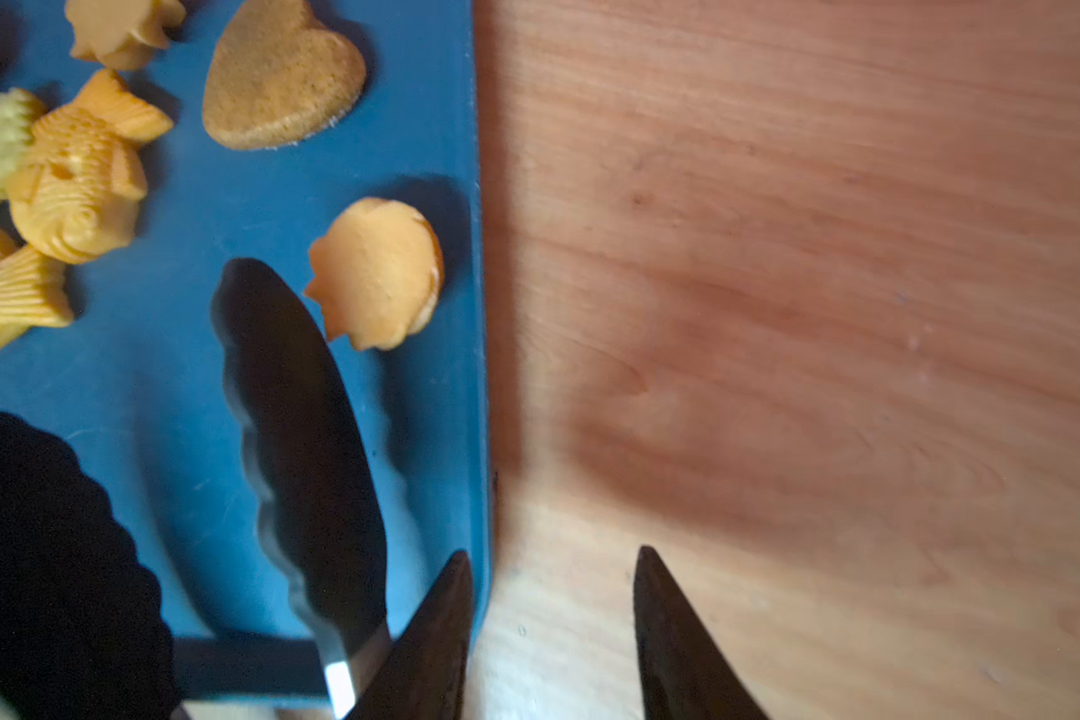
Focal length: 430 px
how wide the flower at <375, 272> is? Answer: Close to 3.9 cm.
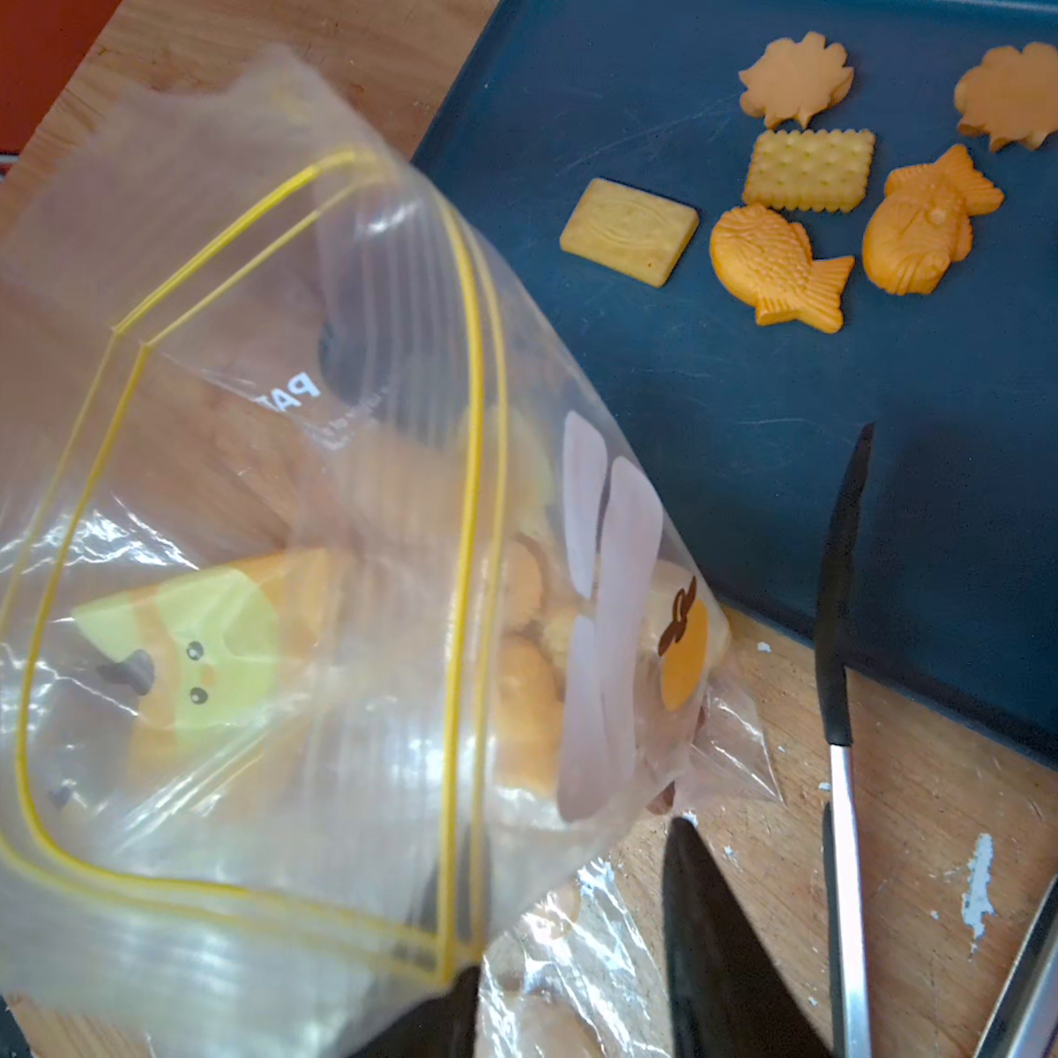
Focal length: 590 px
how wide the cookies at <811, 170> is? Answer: Close to 3.4 cm.
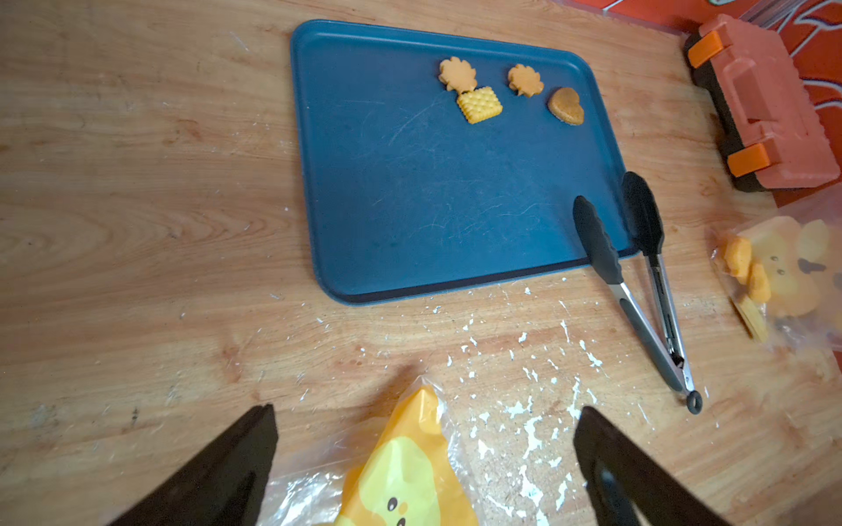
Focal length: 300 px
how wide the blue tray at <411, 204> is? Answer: Close to 27.2 cm.
